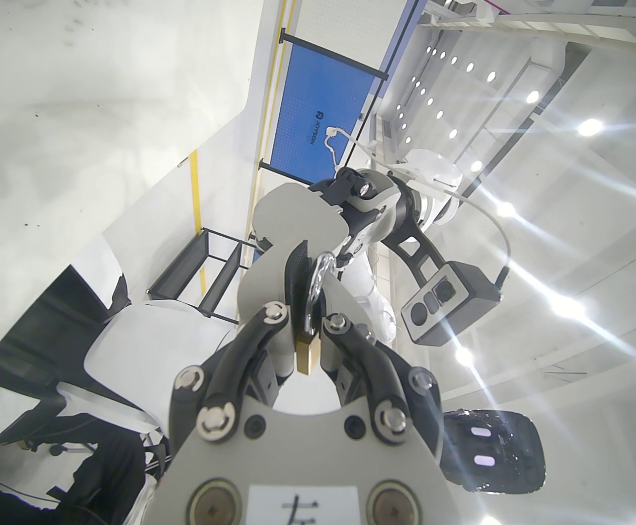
[request] Checking: how far is the chrome shackle located at (319, 282) from my camera right now?
[reply] Approx. 11.9 cm.
[request] Quick one: depth of the point at (102, 211)?
[reply] Approx. 27.5 cm.
[request] What's the z-distance of the point at (58, 198) from the camera?
[reply] Approx. 21.1 cm.
[request] So is the point at (314, 95) further from the camera than 170 cm, would you say?
[reply] Yes.
[request] I need to know: is the point at (542, 111) nearer the camera than the point at (346, 438) is?
[reply] No.
[request] Compare the depth of the point at (69, 35) and the point at (374, 95); which is closer to the camera?
[reply] The point at (69, 35).
